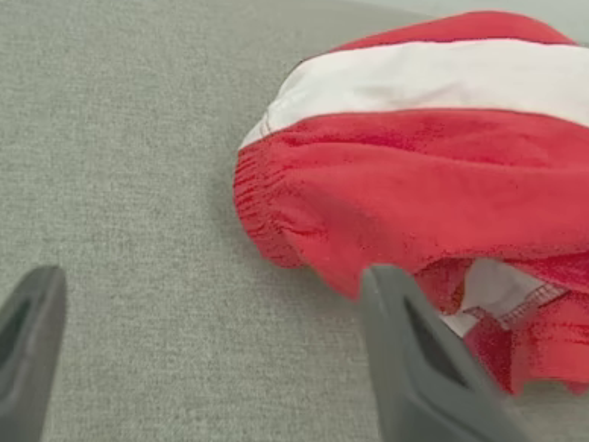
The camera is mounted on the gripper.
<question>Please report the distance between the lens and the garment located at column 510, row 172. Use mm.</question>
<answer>230mm</answer>
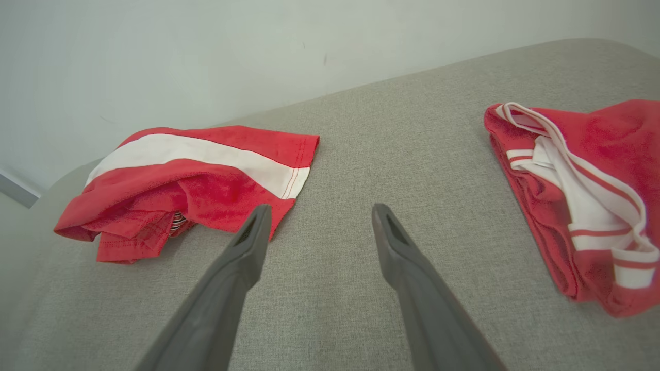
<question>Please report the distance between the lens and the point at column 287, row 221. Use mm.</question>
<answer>231mm</answer>
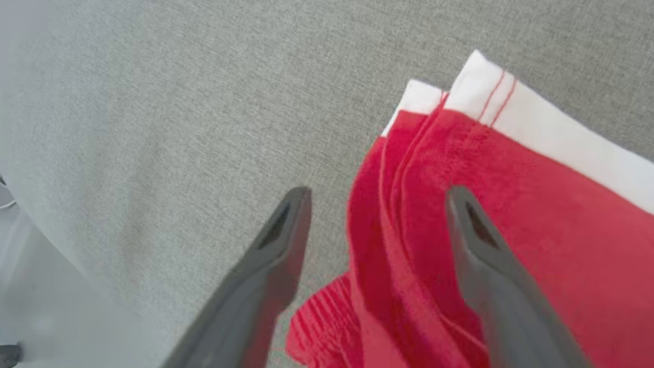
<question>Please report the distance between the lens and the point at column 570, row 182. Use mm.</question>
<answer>134mm</answer>
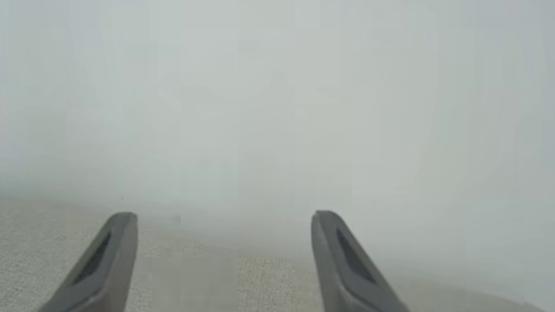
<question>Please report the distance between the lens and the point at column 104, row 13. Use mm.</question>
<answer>457mm</answer>
